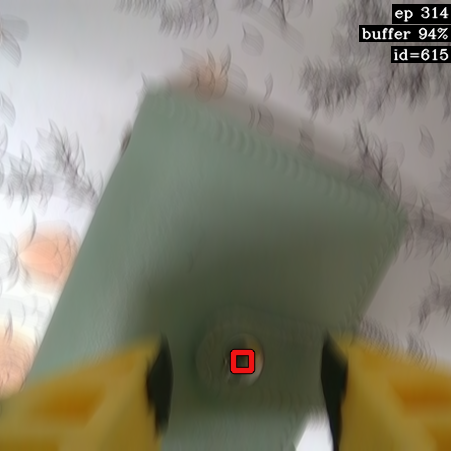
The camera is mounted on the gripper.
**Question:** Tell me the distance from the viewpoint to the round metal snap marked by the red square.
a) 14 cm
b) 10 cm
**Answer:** b)

